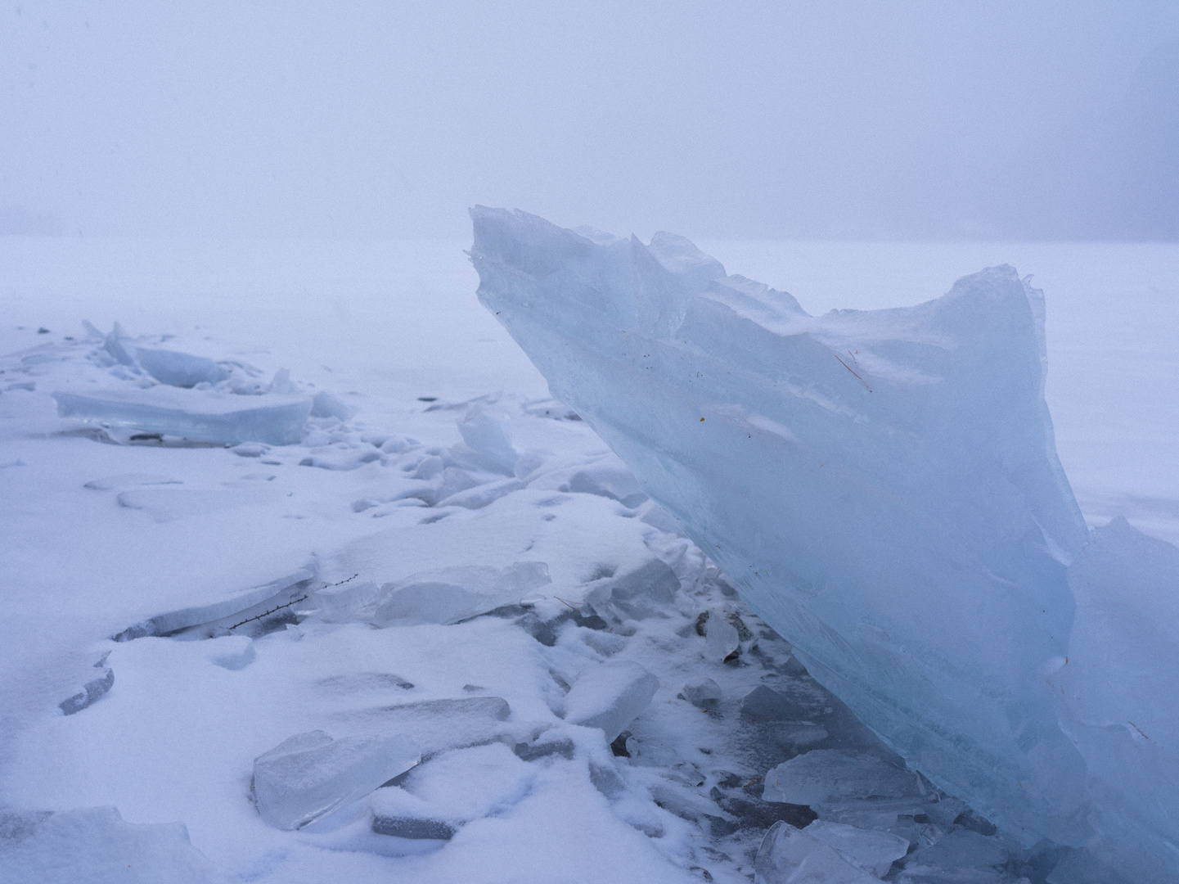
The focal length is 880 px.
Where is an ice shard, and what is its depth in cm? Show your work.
Pixel: (839, 482)
Endpoints: (480, 208), (1088, 793)
Span in pixels = √((1088 − 480)² + (793 − 208)²) = 844 px
Real span ≈ 106.6 cm
Distance = focal length × real span / span in pixels = 880 × 106.6 / 844 = 111.1 cm
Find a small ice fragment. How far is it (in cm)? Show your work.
Pixel: (192, 414)
Endpoints: (58, 405), (305, 421)
Span in pixels = √((305 − 58)² + (421 − 405)²) = 248 px
Real span ≈ 66.9 cm
Distance = focal length × real span / span in pixels = 880 × 66.9 / 248 = 237.4 cm
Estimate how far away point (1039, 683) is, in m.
1.040
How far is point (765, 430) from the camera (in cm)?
113.3
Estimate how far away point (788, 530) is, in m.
1.175
